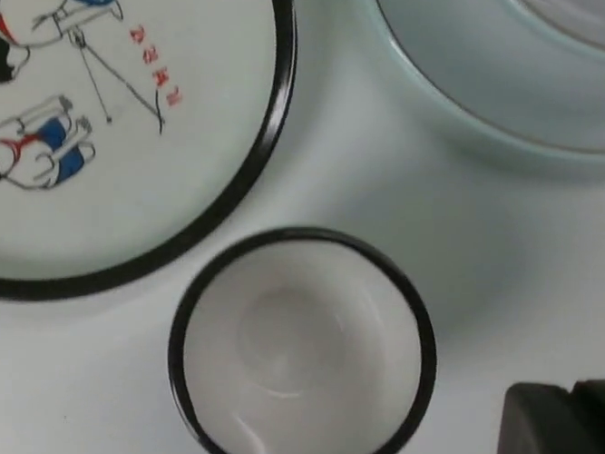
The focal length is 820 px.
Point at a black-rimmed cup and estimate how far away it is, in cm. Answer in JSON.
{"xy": [302, 348], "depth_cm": 30.1}
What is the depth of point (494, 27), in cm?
30.7
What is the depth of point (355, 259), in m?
0.235
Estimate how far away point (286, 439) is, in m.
0.266
